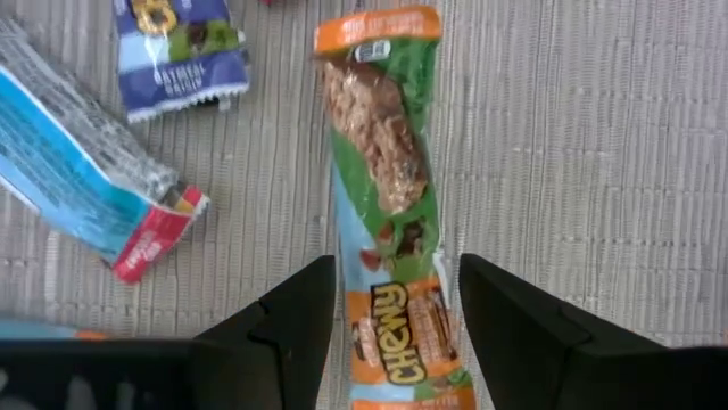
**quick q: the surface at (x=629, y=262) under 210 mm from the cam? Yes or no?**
yes

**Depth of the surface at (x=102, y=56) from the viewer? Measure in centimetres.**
11.9 cm

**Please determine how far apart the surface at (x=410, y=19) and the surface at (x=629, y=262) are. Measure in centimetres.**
11.9 cm

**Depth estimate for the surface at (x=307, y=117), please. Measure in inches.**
5.0 in

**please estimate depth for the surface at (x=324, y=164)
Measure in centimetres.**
12.7 cm

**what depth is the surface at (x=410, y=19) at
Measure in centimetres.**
10.7 cm

